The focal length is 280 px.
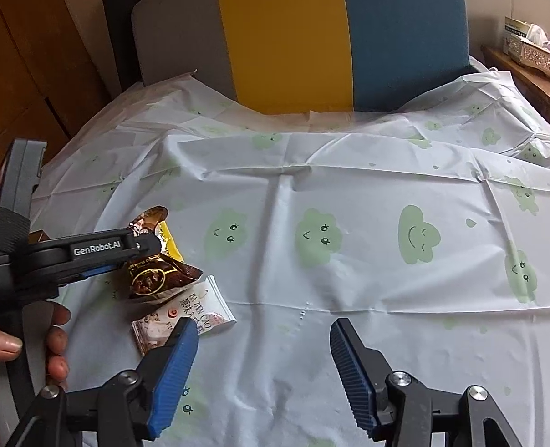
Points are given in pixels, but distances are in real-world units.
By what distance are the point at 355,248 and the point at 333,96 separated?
68.7cm

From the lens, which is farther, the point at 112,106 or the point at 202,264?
the point at 112,106

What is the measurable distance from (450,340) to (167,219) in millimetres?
306

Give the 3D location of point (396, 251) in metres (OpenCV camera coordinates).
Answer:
(0.110, 0.023, 0.236)

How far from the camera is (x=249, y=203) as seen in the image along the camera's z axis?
300 millimetres

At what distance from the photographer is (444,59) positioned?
600 mm

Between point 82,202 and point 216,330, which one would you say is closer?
point 216,330

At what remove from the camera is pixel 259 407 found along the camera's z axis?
0.167m

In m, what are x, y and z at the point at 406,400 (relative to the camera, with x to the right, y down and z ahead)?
(0.038, 0.049, 0.061)

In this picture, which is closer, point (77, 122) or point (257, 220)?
point (257, 220)

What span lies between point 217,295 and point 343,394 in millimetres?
131

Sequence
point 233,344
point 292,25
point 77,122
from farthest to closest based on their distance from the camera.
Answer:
point 77,122 > point 292,25 > point 233,344

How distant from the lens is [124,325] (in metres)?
0.223

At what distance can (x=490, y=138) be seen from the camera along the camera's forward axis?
0.436 meters

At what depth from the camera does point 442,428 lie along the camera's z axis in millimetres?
57

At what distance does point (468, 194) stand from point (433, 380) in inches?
8.30

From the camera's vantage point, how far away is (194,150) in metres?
0.392

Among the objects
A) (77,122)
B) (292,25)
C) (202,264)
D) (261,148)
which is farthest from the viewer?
(77,122)

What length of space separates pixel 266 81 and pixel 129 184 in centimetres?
61.3

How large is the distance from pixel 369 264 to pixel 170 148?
32.1 cm

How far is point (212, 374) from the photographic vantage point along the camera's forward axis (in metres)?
0.187

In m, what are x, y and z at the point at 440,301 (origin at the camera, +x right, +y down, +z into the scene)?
(0.138, 0.061, 0.197)

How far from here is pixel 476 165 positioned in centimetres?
28.9
